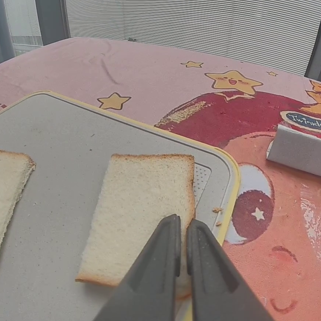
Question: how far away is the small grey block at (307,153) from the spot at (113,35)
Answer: Roughly 108.0 cm

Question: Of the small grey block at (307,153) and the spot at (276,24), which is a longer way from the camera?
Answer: The spot at (276,24)

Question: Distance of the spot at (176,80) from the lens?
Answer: Roughly 24.0 cm

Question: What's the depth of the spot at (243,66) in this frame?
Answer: Roughly 28.3 cm

